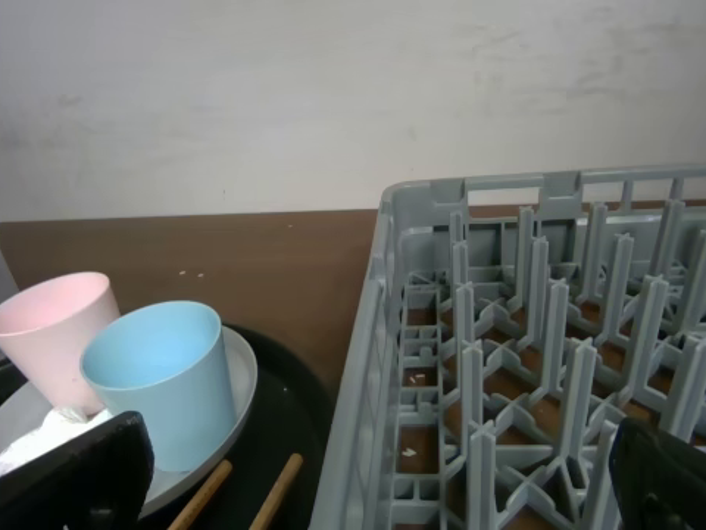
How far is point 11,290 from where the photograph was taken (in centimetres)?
45.2

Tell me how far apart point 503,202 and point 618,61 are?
19.7 centimetres

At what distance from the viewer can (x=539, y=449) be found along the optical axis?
0.859 feet

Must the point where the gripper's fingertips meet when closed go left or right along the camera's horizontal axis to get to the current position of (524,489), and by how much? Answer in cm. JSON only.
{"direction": "right", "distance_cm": 8.3}

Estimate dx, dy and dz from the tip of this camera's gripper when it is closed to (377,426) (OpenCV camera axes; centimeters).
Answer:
(0.8, 4.5, 14.1)

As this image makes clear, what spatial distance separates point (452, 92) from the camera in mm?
548

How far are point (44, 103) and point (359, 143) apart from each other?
435mm

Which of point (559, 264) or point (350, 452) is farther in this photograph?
point (559, 264)

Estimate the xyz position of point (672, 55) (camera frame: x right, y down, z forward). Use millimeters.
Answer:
(338, -222, 485)

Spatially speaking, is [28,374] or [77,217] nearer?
[28,374]

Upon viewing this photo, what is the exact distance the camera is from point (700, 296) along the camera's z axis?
31.6 cm

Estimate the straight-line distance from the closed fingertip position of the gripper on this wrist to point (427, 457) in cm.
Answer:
20.7

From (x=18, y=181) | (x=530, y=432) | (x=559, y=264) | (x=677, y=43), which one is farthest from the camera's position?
(x=18, y=181)

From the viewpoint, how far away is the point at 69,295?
35.8cm

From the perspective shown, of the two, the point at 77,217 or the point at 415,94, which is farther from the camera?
the point at 77,217

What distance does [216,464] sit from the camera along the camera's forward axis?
0.998 feet

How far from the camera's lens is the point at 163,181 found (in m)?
0.682

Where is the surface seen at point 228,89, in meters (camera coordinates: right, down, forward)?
(-0.154, -0.219, 0.599)

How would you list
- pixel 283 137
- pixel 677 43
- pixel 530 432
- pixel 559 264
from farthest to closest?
pixel 283 137 > pixel 677 43 > pixel 559 264 > pixel 530 432

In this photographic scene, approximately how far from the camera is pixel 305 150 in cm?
61.8

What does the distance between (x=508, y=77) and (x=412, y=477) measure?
44.7 cm

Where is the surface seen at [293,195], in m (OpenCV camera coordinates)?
(-0.080, -0.095, 0.653)

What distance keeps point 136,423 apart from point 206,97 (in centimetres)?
58.9

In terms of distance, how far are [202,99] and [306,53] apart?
0.151m

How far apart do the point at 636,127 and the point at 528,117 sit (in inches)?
4.74

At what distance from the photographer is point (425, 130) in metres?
0.575

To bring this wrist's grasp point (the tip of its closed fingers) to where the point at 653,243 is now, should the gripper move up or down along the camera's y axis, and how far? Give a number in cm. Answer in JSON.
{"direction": "up", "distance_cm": 5.3}
